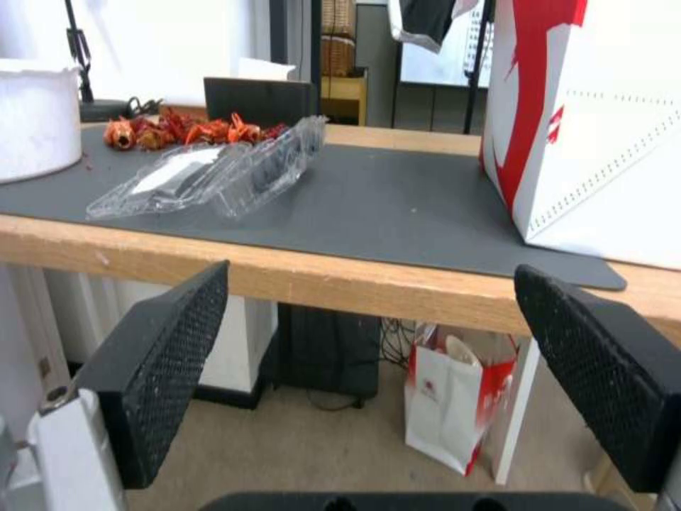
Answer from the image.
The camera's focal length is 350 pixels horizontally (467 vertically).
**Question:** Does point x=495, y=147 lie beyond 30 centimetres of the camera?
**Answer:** yep

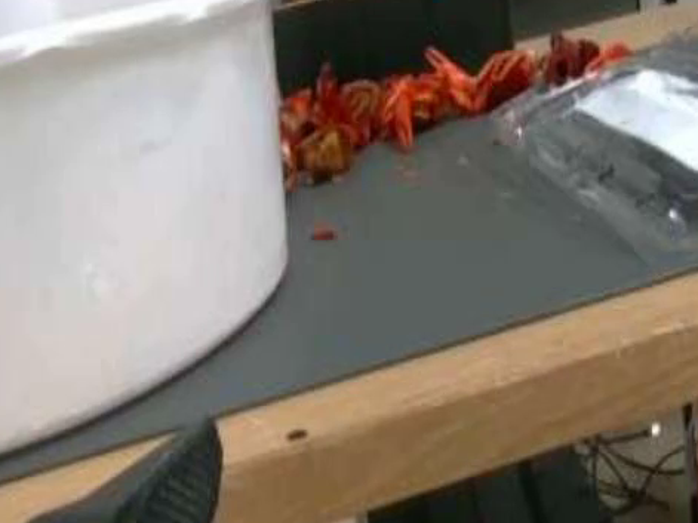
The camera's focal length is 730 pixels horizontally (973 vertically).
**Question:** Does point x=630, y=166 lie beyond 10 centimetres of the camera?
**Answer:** yep

